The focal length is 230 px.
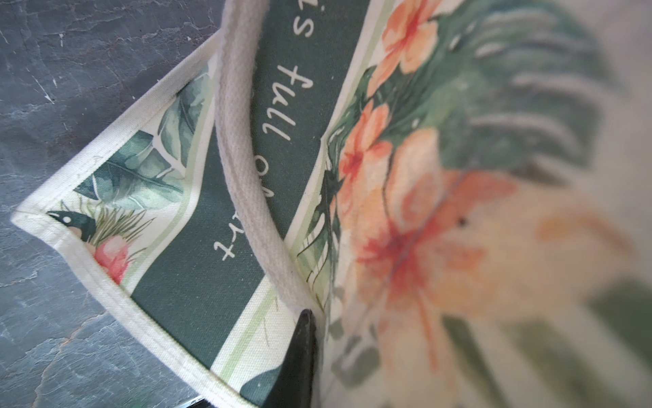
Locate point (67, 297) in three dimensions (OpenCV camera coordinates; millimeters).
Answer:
(-233, 84, 206)

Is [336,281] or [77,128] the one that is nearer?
[336,281]

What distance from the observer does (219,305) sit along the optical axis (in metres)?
0.160

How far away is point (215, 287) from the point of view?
162 millimetres

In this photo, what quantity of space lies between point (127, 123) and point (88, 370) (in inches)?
9.08

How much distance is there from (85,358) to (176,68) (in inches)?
10.77

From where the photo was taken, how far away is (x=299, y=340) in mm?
78

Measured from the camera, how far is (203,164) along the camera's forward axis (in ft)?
0.592

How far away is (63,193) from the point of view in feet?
0.584

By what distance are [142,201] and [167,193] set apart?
0.85 inches

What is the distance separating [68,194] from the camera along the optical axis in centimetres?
17.8

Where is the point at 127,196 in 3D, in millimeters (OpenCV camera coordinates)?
(-160, -1, 184)

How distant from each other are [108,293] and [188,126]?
138mm

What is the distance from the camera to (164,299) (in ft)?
0.559

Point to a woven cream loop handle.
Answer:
(241, 159)

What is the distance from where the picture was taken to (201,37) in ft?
0.702

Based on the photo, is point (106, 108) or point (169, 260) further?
point (106, 108)
